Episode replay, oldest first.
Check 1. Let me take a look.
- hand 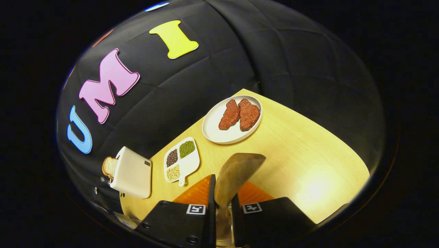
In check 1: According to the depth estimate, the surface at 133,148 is 0.475 metres from the camera.
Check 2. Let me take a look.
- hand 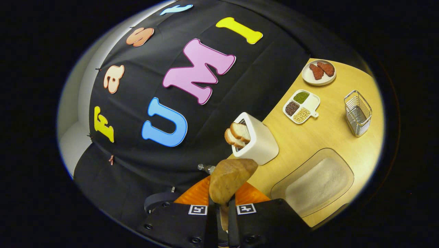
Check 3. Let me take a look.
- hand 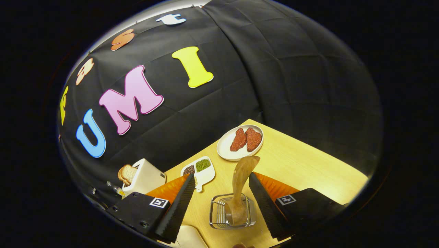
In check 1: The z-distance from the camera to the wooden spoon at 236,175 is 0.071 metres.
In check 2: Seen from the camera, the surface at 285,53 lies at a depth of 0.490 metres.
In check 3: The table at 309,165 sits 0.219 metres from the camera.
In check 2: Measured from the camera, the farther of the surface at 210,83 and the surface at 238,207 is the surface at 210,83.
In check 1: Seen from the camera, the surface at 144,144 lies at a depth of 0.503 metres.
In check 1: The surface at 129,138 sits 0.441 metres from the camera.
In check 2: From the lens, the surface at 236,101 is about 0.614 metres away.
